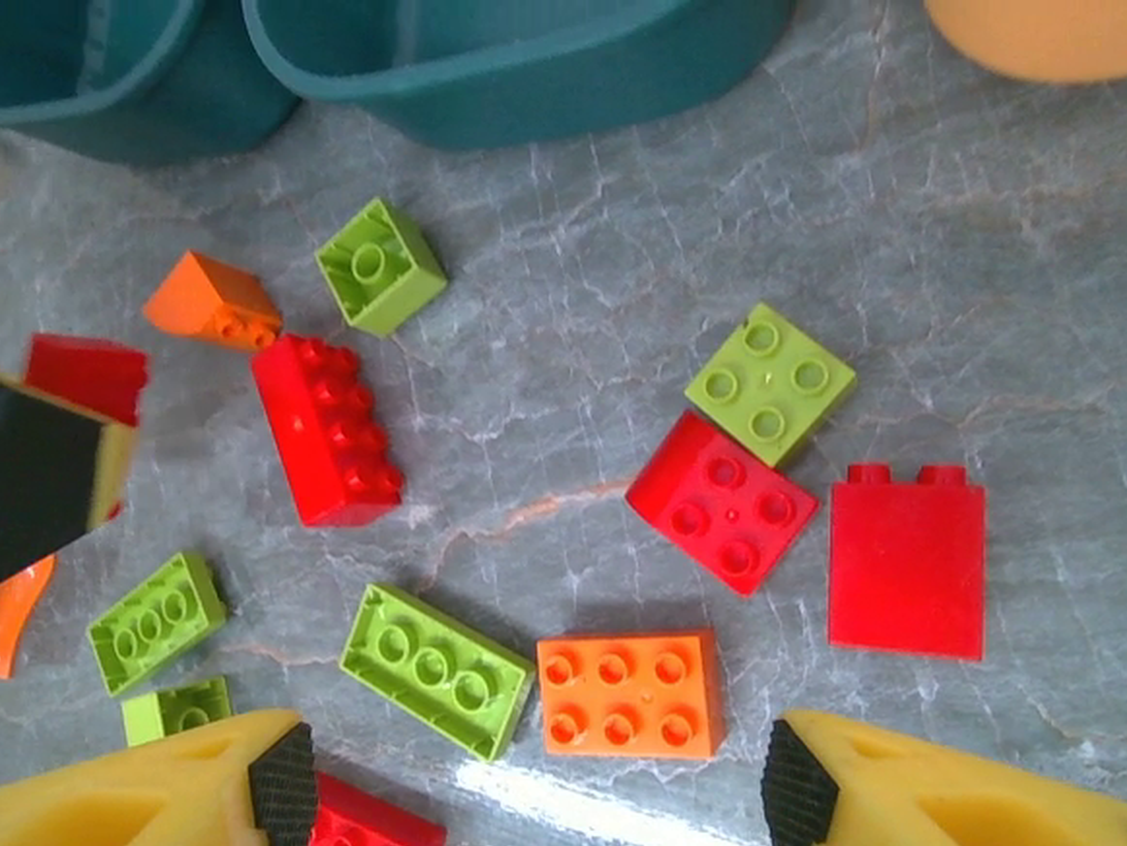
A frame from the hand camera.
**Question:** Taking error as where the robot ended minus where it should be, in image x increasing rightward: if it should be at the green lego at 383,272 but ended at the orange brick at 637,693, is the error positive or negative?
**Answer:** positive

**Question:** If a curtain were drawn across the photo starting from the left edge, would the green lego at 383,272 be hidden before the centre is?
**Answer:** yes

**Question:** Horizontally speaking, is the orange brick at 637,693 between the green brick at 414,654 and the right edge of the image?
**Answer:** yes

